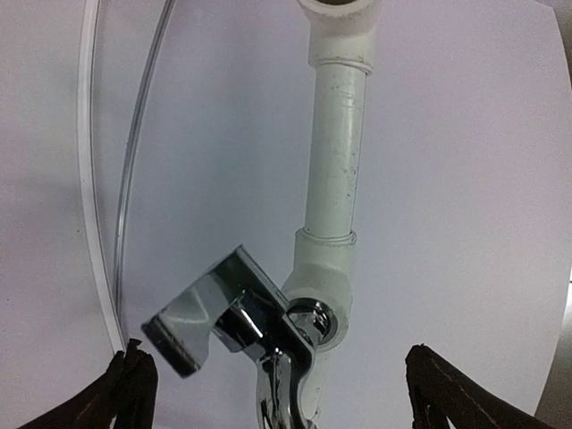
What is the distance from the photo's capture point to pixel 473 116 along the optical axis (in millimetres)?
468

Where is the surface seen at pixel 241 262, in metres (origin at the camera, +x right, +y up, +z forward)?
(-0.012, -0.016, 0.100)

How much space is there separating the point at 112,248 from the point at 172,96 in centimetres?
32.0

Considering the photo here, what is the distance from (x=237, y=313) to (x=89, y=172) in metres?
0.450

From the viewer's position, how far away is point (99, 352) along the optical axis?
0.481m

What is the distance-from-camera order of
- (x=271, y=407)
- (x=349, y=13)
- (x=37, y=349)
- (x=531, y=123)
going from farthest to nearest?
(x=531, y=123) → (x=37, y=349) → (x=349, y=13) → (x=271, y=407)

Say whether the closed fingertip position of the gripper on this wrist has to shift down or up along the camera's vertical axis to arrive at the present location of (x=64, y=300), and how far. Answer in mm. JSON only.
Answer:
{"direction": "down", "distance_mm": 86}

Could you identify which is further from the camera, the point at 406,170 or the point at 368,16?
the point at 406,170

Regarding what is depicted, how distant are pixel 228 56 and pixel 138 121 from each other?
8.76 inches

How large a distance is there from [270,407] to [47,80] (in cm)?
45.8

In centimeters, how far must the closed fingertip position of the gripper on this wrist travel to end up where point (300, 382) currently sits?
0.9

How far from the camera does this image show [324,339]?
0.433 feet

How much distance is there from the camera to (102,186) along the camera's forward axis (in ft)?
1.564

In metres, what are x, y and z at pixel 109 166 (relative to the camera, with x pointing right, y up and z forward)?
(-0.303, 0.086, 0.488)

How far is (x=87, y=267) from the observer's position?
1.483 ft

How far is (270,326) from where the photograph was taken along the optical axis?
0.324ft

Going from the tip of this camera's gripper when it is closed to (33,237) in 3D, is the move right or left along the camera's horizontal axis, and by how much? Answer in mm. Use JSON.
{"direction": "left", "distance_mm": 344}

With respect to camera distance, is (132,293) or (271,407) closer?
(271,407)

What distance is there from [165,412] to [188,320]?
2.184 ft

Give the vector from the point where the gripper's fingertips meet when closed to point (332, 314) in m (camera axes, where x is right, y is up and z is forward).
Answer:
(0.022, 0.007, 0.038)

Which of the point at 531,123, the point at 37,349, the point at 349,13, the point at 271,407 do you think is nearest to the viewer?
the point at 271,407

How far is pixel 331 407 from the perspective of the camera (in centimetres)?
49.9

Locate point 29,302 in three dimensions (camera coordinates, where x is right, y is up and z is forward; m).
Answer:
(-0.354, -0.124, 0.326)

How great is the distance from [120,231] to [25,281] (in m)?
0.245

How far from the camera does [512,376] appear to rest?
17.16 inches

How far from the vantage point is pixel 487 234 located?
46.0cm

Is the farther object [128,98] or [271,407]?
[128,98]
